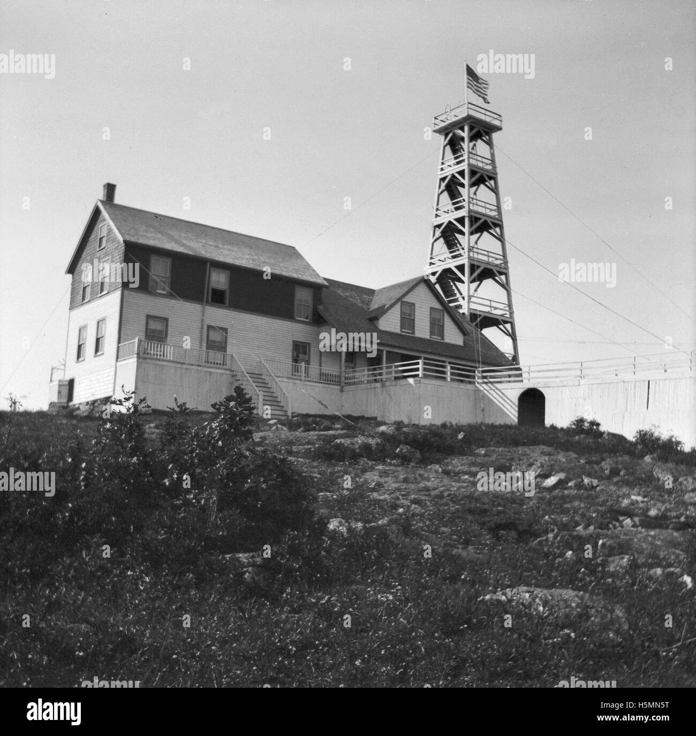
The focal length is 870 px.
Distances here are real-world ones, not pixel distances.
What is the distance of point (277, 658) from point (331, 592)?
2209 mm

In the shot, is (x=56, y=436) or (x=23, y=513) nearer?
(x=23, y=513)

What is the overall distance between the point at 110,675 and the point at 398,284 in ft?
116

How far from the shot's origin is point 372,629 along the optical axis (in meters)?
12.2

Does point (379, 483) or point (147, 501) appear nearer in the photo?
point (147, 501)

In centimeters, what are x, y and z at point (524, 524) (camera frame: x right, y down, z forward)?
(355, 313, 1741)

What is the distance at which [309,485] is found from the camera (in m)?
18.7

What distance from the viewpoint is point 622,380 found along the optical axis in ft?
111

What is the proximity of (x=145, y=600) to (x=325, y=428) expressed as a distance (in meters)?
16.9

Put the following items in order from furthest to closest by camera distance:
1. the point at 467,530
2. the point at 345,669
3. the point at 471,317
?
the point at 471,317, the point at 467,530, the point at 345,669

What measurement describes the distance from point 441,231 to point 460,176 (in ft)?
12.5

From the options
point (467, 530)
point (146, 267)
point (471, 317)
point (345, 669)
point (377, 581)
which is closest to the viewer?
point (345, 669)

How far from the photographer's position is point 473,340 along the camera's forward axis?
4544 centimetres

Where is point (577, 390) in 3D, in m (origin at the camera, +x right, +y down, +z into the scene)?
(9.41, 0.93, 35.53)

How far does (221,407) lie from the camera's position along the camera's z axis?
1822 cm

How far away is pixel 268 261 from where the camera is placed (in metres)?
39.3

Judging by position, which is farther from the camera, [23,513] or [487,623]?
[23,513]

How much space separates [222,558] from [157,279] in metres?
22.6

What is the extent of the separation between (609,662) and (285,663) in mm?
4376

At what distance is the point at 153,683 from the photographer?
34.8ft

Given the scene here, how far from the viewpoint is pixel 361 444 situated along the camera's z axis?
80.3 ft

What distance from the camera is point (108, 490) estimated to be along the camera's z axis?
1567 centimetres

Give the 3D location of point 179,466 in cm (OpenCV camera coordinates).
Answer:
(-327, 191, 1678)
